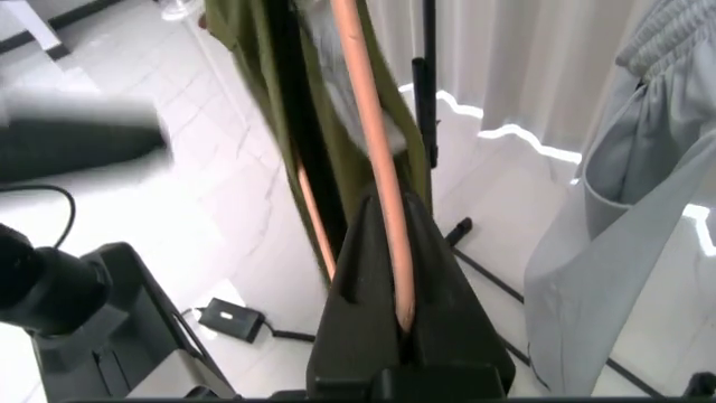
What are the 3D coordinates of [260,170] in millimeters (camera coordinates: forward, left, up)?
(1630, 444, 138)

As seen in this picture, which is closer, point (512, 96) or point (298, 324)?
point (298, 324)

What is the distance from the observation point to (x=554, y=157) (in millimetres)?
1402

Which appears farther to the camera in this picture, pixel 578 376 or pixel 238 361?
pixel 238 361

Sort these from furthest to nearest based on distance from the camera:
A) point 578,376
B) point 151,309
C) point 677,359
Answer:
point 677,359 → point 578,376 → point 151,309

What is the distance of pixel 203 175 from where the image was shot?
5.523 ft

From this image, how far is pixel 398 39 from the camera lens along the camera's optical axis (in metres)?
1.62

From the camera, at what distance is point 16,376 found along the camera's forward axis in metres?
1.22

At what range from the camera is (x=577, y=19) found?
1.06 metres

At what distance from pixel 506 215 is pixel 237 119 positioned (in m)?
1.41

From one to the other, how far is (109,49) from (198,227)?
7.248ft

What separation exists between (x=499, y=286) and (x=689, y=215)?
0.66 m

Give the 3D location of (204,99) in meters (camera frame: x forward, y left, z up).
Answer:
(2.076, 0.896, 0.594)

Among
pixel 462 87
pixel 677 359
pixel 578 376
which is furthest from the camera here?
pixel 462 87

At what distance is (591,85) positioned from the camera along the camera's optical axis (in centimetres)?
115.3

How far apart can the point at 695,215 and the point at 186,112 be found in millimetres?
2315

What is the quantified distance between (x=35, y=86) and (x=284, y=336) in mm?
2883

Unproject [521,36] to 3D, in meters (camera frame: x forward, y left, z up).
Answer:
(1.224, -0.563, 0.566)

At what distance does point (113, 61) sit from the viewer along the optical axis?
2610mm

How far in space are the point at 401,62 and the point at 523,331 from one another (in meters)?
1.27

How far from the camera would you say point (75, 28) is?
10.268 feet

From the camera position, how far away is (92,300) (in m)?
0.41

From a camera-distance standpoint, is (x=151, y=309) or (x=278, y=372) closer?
(x=151, y=309)
